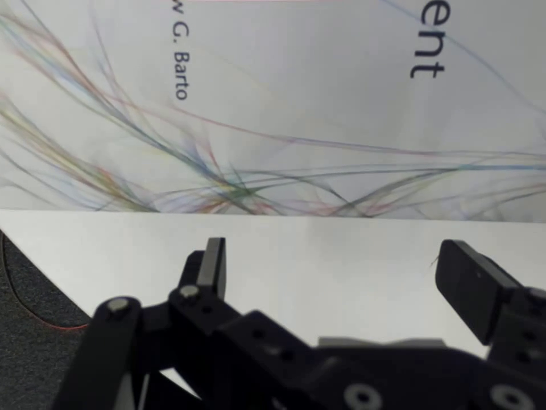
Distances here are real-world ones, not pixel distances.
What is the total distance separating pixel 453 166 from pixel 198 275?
95 mm

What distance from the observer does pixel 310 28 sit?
4.60 inches

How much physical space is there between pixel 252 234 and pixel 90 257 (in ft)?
0.335

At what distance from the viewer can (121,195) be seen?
0.447 ft

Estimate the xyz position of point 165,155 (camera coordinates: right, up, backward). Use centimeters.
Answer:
(-3.7, 1.7, -13.1)

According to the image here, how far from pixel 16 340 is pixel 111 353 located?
4.556 ft

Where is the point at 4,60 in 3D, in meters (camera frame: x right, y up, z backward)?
(-0.082, 0.044, -0.115)

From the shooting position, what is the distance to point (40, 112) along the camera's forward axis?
12.3cm

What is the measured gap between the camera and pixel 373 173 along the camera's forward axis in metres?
0.138

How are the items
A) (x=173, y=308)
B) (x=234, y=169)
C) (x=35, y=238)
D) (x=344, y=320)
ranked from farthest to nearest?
(x=344, y=320)
(x=35, y=238)
(x=234, y=169)
(x=173, y=308)

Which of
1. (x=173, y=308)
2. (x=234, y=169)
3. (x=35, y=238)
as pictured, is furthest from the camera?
(x=35, y=238)

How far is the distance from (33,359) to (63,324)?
0.186m

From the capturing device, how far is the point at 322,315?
264mm

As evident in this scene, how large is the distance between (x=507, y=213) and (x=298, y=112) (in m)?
0.086

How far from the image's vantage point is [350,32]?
11.8 centimetres

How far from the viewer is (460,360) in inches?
3.43

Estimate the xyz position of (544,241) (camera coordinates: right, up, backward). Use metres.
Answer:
(0.168, -0.023, -0.250)

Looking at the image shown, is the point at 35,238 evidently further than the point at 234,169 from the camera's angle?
Yes

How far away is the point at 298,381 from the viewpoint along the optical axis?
0.248 feet

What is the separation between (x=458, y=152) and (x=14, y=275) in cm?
126.6

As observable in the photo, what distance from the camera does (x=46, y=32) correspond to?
0.113 m

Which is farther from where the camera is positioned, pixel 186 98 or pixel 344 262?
pixel 344 262
